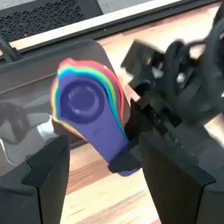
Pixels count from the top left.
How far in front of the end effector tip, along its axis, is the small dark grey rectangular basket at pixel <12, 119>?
20.1 cm along the approach axis.

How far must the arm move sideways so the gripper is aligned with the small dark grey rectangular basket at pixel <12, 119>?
Something like 11.8 cm left.

